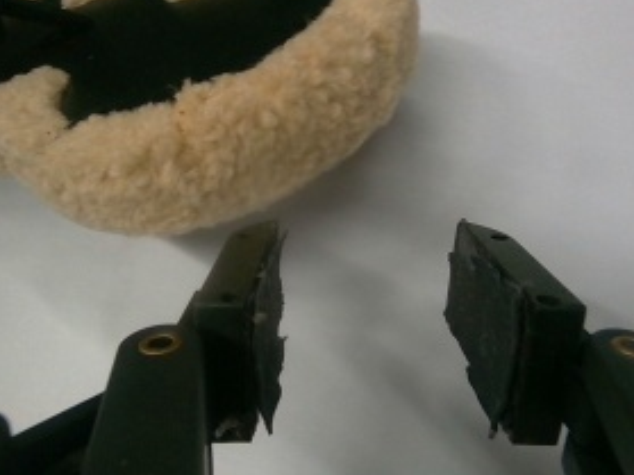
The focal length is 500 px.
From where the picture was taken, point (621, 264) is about 13.6 centimetres away.
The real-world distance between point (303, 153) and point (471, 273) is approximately 6.2 centimetres.
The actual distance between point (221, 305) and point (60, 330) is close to 13.8 centimetres.
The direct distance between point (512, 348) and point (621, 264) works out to 8.5 centimetres.
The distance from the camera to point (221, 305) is 7.1 centimetres.
